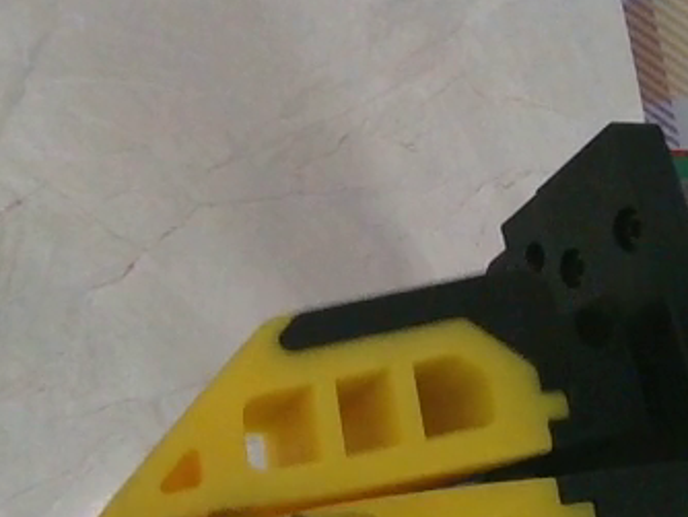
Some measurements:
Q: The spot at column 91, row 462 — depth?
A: 13.1 in
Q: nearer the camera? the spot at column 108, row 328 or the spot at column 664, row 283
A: the spot at column 664, row 283
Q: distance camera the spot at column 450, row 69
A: 19.2 in
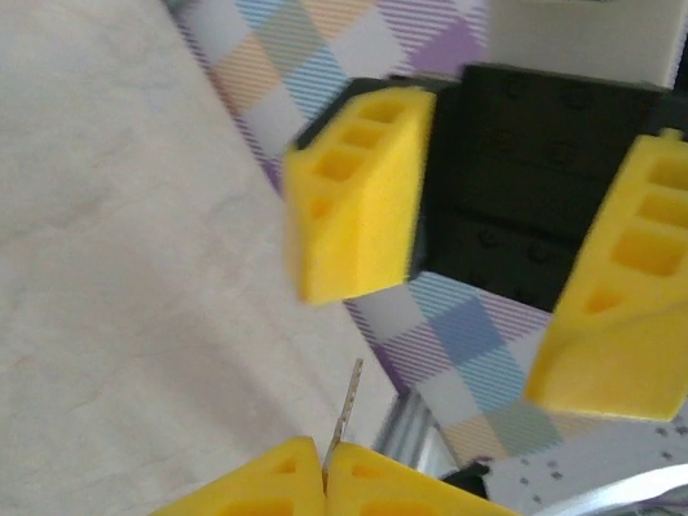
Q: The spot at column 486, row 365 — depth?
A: 31.4 in
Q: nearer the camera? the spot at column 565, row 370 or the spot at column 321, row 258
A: the spot at column 565, row 370
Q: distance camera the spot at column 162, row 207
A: 20.2 in
